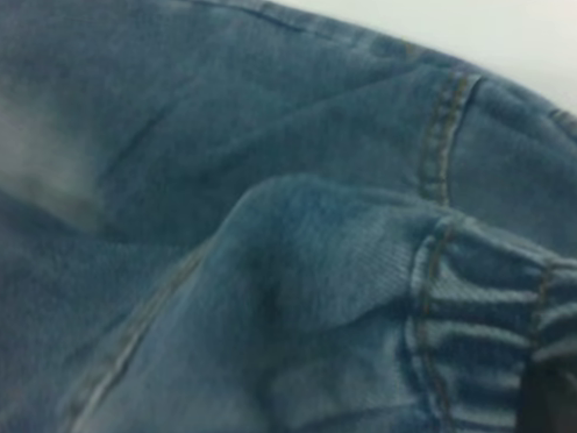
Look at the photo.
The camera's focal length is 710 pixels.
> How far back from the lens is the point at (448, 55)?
~29.8 cm.
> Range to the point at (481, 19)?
~29.7 cm.
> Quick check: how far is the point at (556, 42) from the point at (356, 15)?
~8.7 cm.
